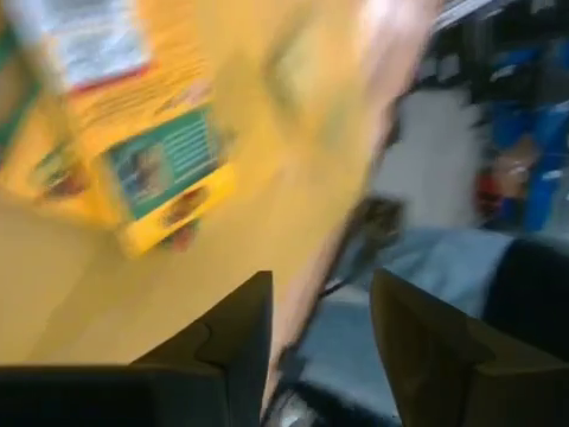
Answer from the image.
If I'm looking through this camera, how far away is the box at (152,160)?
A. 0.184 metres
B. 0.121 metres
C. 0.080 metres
A. 0.184 metres
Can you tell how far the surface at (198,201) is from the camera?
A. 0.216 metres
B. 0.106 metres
A. 0.216 metres
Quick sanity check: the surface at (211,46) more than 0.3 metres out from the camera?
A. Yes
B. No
B. No
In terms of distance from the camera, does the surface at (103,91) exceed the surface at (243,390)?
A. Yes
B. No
A. Yes
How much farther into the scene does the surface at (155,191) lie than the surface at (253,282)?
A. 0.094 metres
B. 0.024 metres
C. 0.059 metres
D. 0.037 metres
A. 0.094 metres
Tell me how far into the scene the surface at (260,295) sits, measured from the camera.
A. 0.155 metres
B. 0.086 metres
B. 0.086 metres
